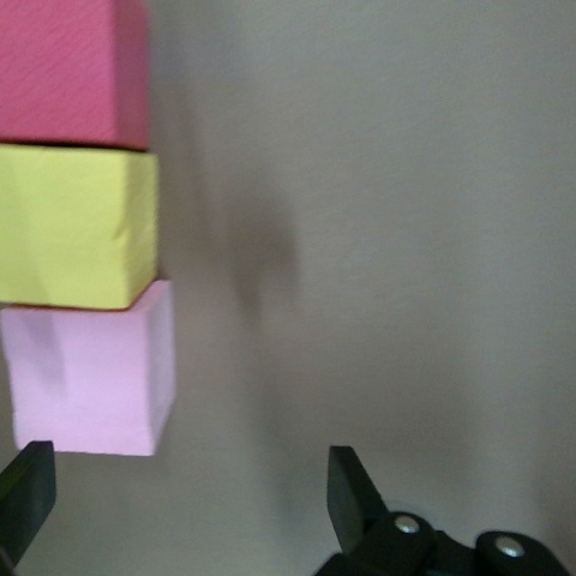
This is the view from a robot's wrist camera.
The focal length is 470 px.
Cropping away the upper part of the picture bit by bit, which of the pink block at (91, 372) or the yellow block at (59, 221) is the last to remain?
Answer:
the pink block
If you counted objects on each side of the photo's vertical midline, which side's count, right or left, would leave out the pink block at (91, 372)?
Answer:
right
